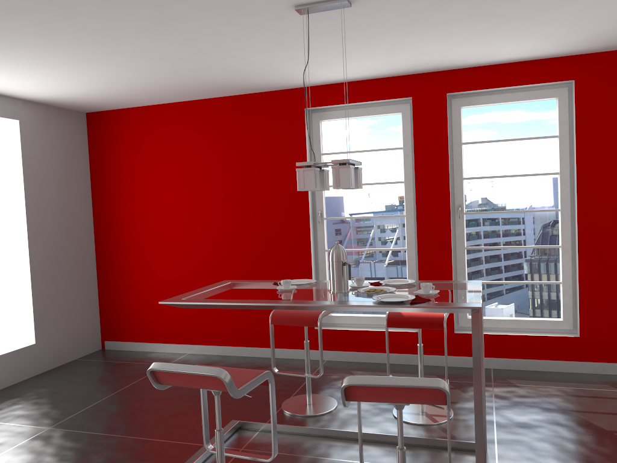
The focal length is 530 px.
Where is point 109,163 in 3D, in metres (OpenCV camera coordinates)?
(-2.14, -0.73, 5.75)

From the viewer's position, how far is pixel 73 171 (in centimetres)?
560

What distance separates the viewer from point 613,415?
3.57 meters

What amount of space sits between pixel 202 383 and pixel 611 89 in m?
3.90

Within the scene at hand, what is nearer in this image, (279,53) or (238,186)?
(279,53)

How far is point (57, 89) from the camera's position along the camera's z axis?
4672mm

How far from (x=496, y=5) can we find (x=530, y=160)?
5.96 feet

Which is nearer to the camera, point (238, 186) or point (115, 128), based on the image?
point (238, 186)

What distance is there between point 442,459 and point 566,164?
2.71 m

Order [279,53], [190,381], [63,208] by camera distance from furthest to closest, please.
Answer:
[63,208], [279,53], [190,381]

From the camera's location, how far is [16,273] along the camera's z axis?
509cm

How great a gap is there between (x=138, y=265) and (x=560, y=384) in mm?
4170

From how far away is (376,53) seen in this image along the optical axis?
157 inches

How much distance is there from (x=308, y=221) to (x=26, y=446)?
287cm

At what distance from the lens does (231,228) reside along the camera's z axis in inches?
211

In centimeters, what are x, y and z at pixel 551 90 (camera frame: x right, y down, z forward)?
(203, -118, 448)

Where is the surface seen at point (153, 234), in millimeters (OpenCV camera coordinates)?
(-1630, 35, 5636)

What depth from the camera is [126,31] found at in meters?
3.26

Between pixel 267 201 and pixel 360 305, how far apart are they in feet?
9.10

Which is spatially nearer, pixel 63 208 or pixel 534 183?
pixel 534 183

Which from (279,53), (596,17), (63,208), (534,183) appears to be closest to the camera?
(596,17)

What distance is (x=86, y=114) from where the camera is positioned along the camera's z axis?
19.0ft

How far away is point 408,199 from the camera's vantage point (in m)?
4.90
